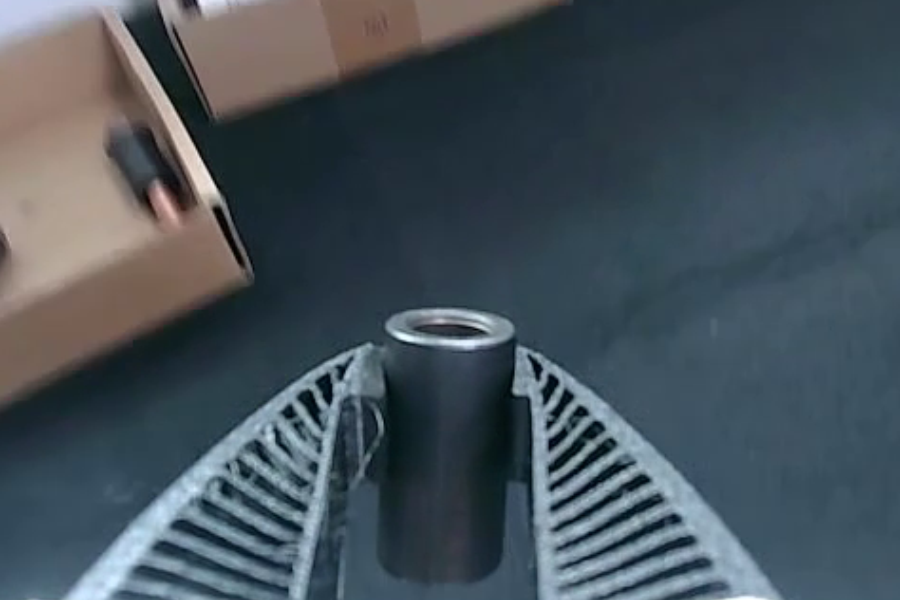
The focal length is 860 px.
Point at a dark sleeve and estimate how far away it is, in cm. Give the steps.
Location: (447, 458)
Endpoints: (384, 444), (512, 447)
Apparent size = √((512 − 384)² + (447 − 444)²) = 128 px
True size ≈ 1.9 cm
Distance = focal length × true size ÷ apparent size = 860 × 1.9 ÷ 128 = 12.8 cm
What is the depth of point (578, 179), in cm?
34.9
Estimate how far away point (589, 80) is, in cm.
39.4
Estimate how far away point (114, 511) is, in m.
0.274
